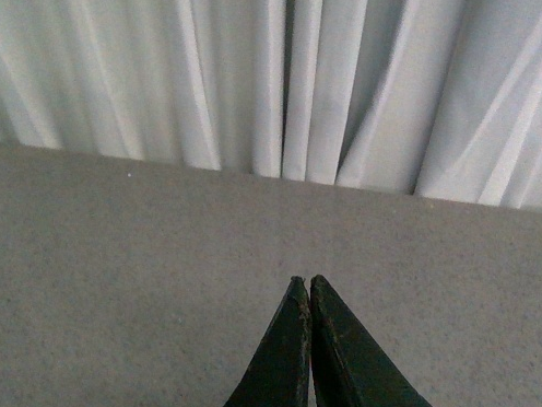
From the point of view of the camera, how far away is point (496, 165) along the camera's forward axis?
1.597ft

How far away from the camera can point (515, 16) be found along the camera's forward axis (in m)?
0.380

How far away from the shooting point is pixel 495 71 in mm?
414

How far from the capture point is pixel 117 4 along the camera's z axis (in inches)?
20.50

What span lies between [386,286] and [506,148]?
20.7cm

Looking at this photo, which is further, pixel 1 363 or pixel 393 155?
pixel 393 155

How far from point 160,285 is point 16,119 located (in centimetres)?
39.2

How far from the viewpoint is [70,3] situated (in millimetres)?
509

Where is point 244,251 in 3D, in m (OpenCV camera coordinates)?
(-0.029, 0.051, 0.472)

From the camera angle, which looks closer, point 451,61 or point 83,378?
point 83,378

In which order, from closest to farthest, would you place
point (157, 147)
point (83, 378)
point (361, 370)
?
point (361, 370) → point (83, 378) → point (157, 147)

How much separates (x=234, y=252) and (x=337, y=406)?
399 millimetres

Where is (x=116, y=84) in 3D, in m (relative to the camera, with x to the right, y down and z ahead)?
(-0.206, -0.158, 0.575)

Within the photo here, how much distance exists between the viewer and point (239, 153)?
0.605 meters

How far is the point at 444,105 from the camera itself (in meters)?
0.473

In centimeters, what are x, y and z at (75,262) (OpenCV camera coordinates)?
(-20.6, 6.2, 46.0)

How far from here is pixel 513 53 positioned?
15.62 inches

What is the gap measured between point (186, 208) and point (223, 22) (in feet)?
0.737

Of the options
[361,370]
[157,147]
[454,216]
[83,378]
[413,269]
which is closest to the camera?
[361,370]

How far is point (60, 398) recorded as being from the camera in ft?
1.105

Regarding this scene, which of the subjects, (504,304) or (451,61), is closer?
(504,304)

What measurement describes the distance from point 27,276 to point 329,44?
1.285ft

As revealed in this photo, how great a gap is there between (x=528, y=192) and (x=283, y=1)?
0.366 m
